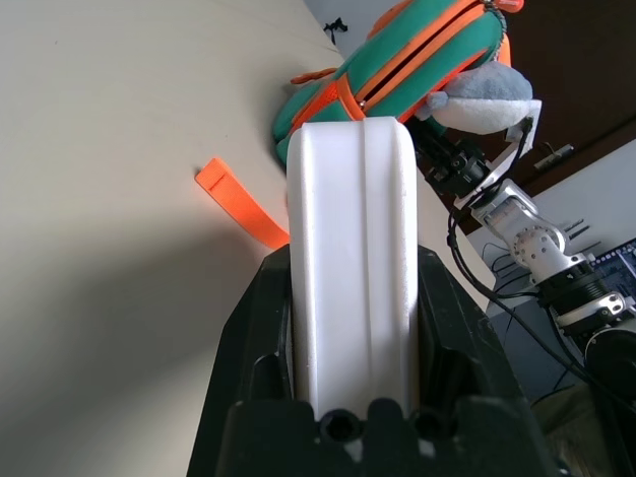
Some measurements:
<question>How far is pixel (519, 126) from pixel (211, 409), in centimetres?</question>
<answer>40.6</answer>
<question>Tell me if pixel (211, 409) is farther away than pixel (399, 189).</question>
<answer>no</answer>
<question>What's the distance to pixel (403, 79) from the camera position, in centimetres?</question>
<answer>37.0</answer>
